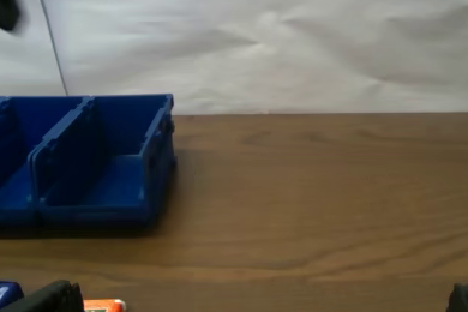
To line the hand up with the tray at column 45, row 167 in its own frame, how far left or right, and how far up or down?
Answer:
20.5 centimeters to the left, 9.4 centimeters down
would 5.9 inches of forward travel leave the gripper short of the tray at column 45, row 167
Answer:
Yes
